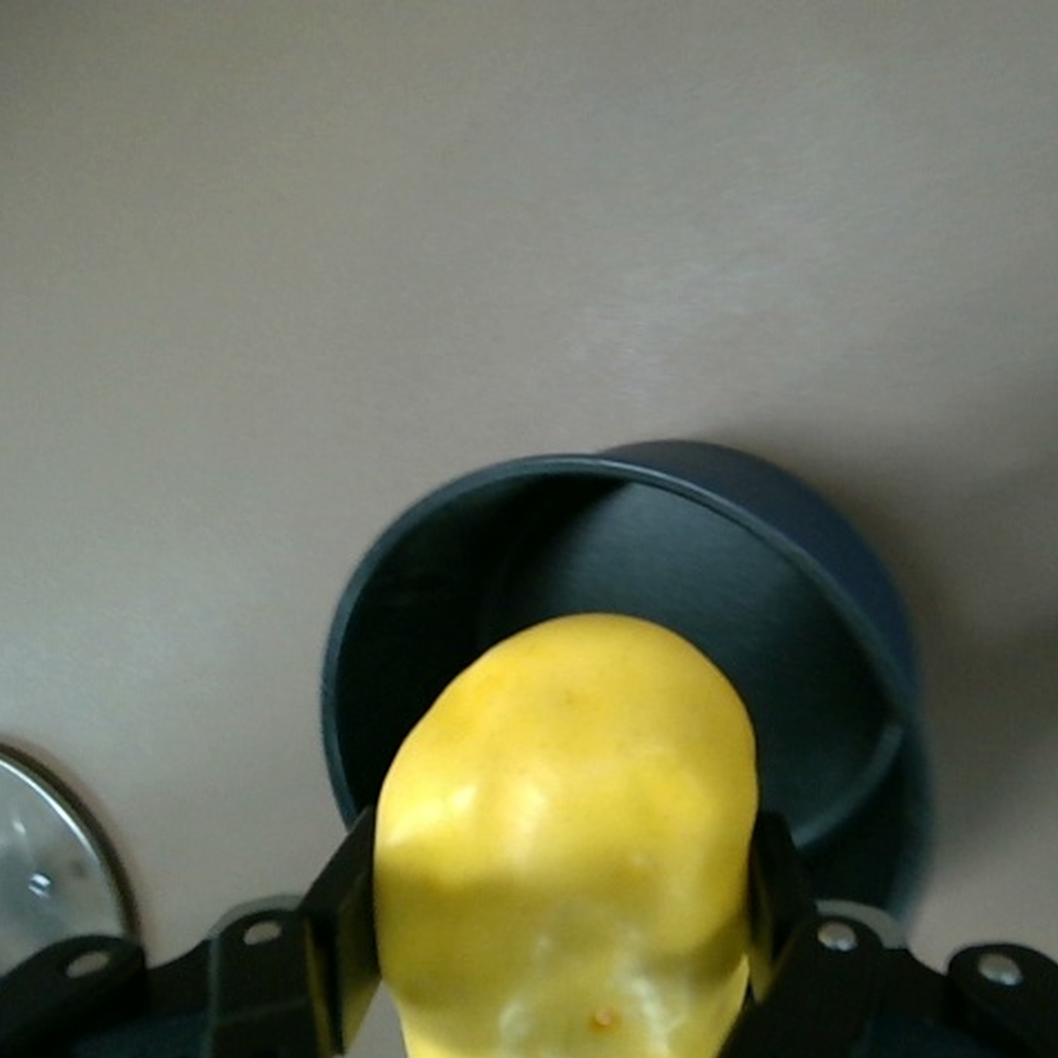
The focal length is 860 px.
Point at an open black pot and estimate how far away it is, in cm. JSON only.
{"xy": [590, 587], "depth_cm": 30.5}
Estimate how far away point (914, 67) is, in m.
0.245
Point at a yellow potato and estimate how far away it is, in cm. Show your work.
Pixel: (570, 854)
Edges: (374, 841), (750, 841)
Span in the image = 750 - 374 = 376 px
Real span ≈ 5.9 cm
Depth = focal length × real span / span in the image = 860 × 5.9 / 376 = 13.5 cm
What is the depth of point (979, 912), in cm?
28.8
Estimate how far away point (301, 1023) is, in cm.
9.1
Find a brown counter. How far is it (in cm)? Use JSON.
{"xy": [632, 201], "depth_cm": 28.4}
